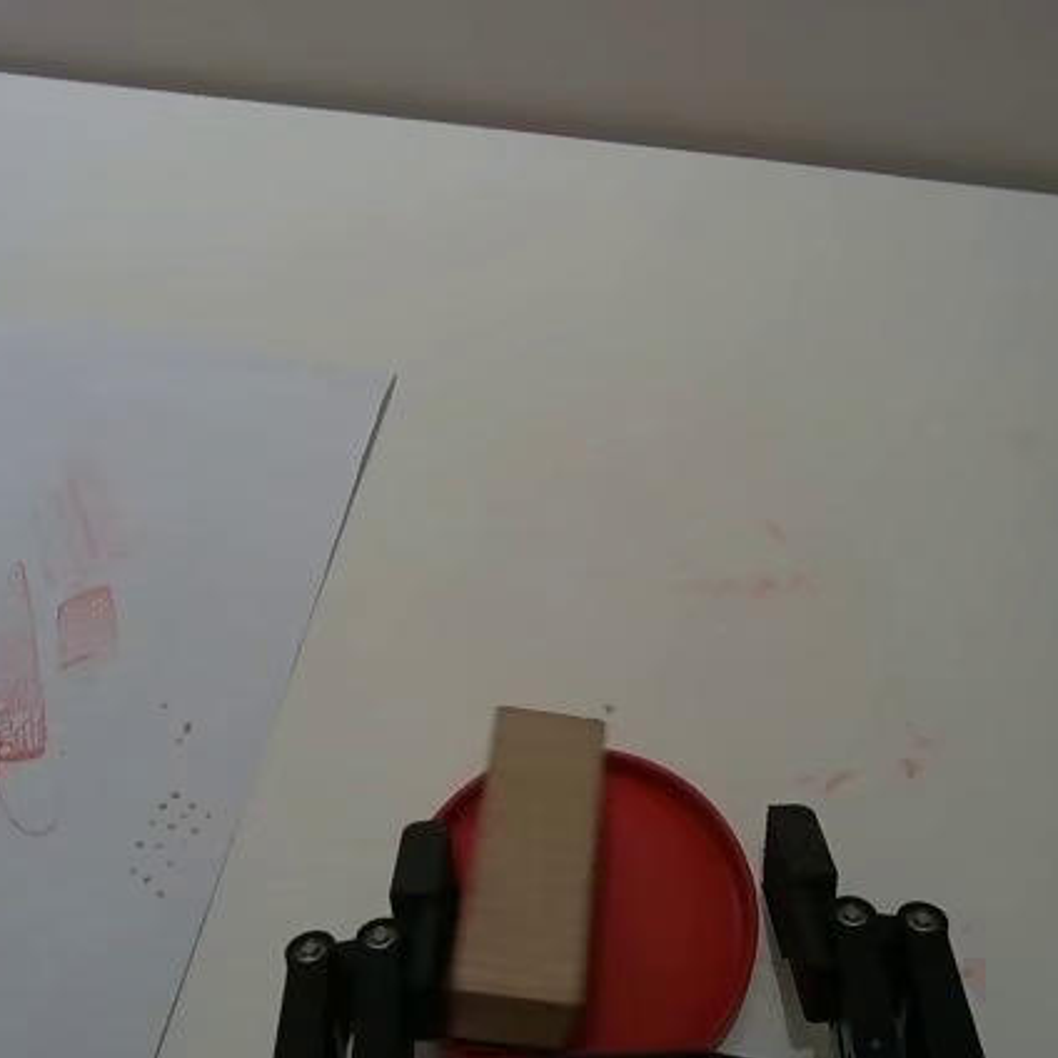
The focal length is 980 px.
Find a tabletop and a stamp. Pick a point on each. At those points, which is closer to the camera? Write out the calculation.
Tabletop: at (934, 602), depth ≈ 22.5 cm
Stamp: at (535, 872), depth ≈ 15.9 cm
Compare the depths: 15.9 < 22.5
Closer to the camera: stamp
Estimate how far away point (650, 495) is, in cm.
23.6
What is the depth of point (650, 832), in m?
0.187
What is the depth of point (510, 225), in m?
0.283
